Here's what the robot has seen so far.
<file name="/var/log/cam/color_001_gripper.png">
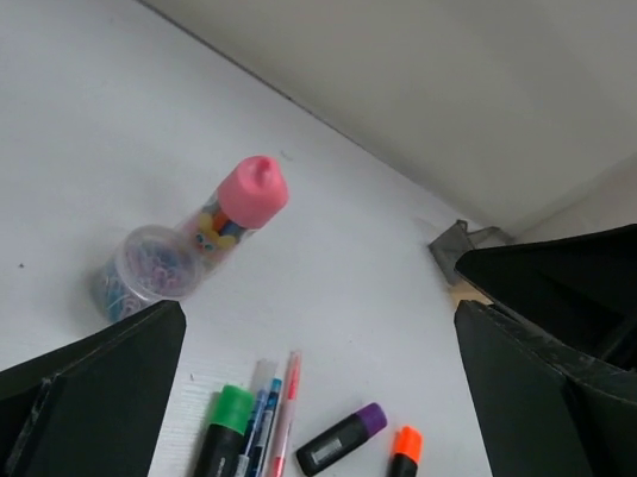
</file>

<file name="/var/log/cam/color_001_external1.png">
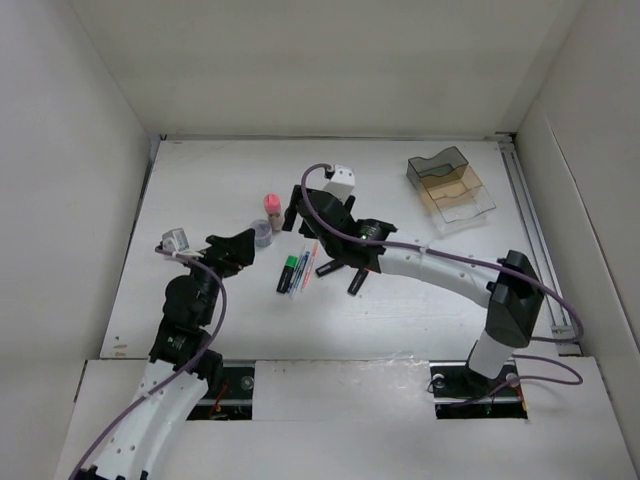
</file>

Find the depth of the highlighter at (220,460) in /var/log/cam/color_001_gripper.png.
30.4 centimeters
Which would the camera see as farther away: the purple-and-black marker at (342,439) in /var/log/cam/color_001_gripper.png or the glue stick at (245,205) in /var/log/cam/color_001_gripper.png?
the purple-and-black marker
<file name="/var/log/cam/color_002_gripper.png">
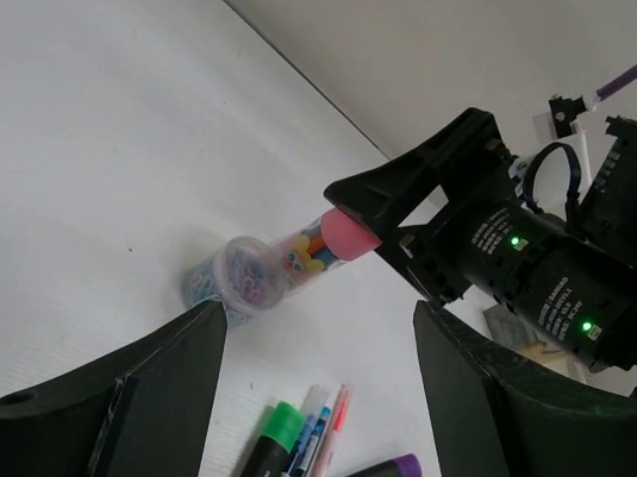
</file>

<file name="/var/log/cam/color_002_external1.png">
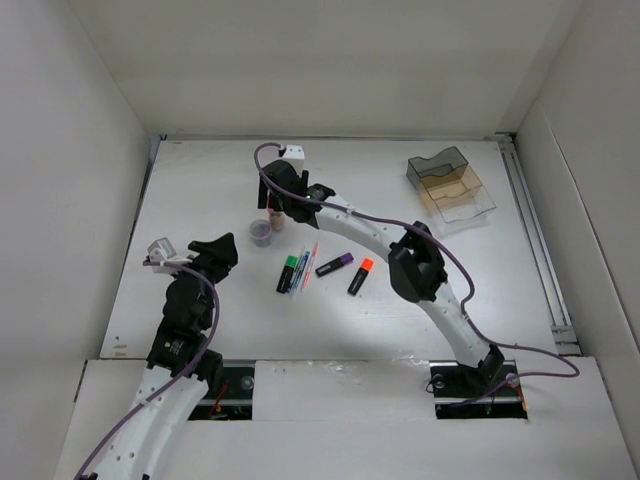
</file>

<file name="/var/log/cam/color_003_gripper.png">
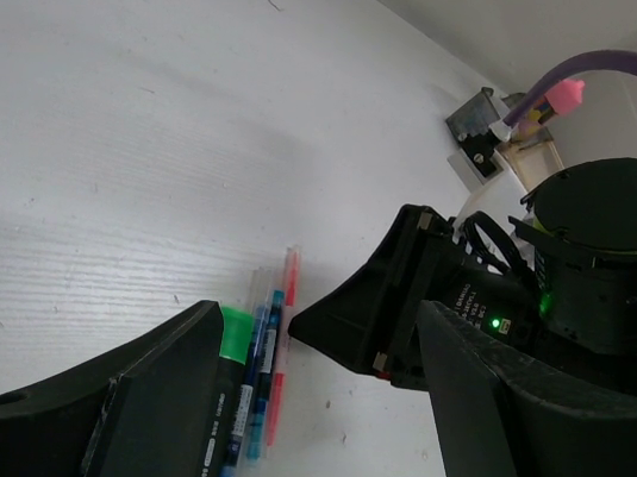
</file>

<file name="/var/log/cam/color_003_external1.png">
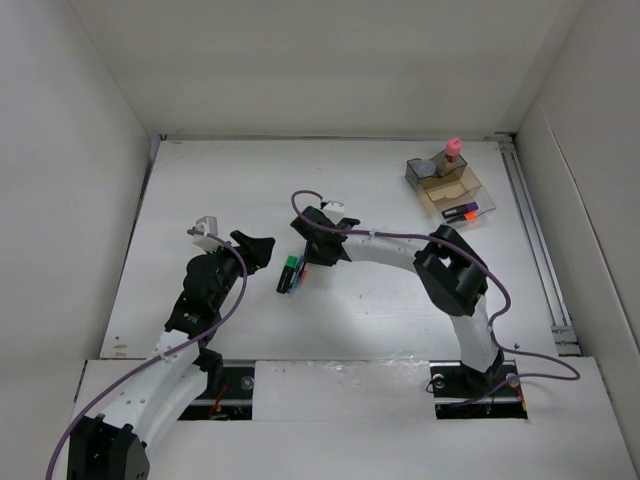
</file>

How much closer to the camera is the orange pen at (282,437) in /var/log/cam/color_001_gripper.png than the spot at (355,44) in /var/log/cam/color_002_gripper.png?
24.8 centimeters
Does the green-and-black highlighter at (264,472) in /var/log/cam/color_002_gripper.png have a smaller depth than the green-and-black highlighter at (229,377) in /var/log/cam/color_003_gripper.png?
no
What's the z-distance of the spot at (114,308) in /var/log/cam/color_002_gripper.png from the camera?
30.5 centimeters
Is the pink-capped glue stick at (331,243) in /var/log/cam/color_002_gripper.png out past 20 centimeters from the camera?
yes
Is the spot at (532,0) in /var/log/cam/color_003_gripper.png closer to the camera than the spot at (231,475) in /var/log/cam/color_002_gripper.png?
no
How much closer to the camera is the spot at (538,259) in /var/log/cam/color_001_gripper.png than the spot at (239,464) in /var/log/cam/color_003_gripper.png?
6.1 centimeters
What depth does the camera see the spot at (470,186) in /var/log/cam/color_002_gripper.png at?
27.1 centimeters
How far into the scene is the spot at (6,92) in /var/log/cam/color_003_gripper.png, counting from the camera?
26.0 centimeters
